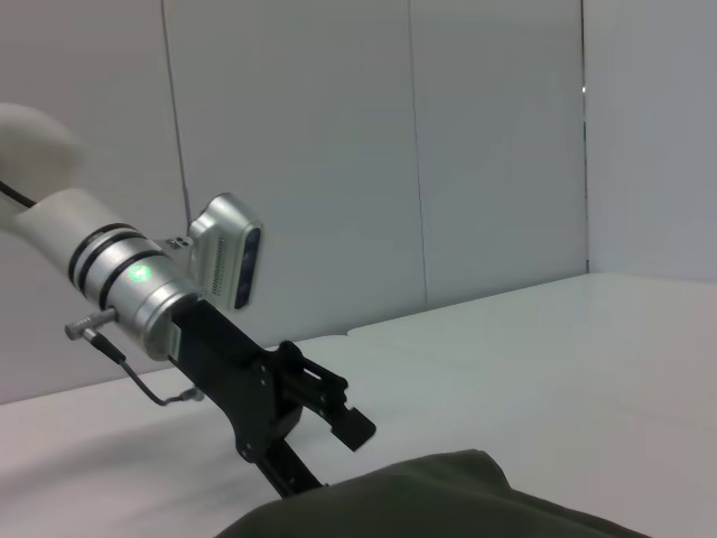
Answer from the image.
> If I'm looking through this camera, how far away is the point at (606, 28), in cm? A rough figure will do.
Approximately 124 centimetres.
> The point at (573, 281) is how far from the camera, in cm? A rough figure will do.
Approximately 128 centimetres.
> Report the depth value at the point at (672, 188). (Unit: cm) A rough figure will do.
Approximately 117 centimetres.
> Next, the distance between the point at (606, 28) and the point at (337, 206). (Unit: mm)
Approximately 633 millimetres.
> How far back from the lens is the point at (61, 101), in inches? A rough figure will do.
Approximately 31 inches.
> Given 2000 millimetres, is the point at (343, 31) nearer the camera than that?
Yes.
